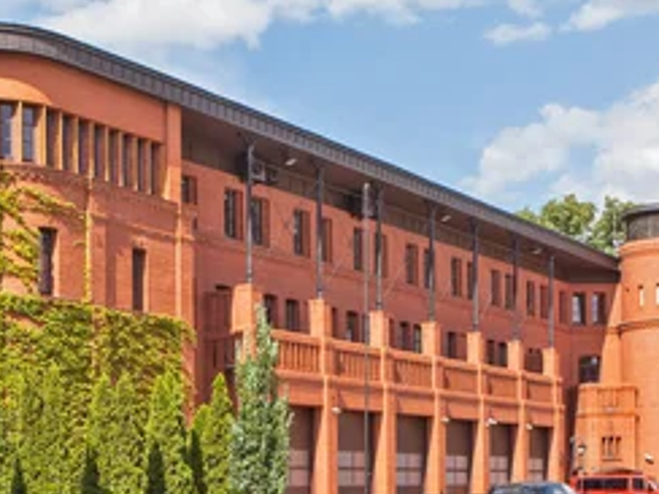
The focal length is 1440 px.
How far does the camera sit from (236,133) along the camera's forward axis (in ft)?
135

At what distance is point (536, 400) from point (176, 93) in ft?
85.9

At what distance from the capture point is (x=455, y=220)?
57.0 meters

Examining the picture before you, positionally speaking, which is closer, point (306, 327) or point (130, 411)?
point (130, 411)

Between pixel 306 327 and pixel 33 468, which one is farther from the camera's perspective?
pixel 306 327

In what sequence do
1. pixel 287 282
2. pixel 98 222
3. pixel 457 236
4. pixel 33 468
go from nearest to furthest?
1. pixel 33 468
2. pixel 98 222
3. pixel 287 282
4. pixel 457 236

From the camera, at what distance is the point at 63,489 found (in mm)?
27361

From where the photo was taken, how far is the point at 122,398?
29.3 meters

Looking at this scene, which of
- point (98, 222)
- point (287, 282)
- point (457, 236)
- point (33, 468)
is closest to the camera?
point (33, 468)

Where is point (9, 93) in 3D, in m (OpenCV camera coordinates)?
(-7.45, -3.62, 33.14)

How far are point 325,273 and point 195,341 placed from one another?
29.9 feet

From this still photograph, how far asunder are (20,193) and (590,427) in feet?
130

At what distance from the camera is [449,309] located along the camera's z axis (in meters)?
55.5

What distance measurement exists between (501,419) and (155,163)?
73.5 ft

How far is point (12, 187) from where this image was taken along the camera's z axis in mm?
32471

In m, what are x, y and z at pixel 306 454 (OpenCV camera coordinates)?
(-0.66, 6.02, 41.65)

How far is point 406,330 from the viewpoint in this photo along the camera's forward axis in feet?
174

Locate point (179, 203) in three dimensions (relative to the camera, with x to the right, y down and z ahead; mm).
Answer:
(-3909, -1136, 37486)

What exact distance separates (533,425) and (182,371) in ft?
81.7

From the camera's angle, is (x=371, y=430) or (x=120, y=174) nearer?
(x=120, y=174)

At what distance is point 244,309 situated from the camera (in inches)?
1551

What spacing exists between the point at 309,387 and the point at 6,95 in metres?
13.1

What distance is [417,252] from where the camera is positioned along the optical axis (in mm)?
54057
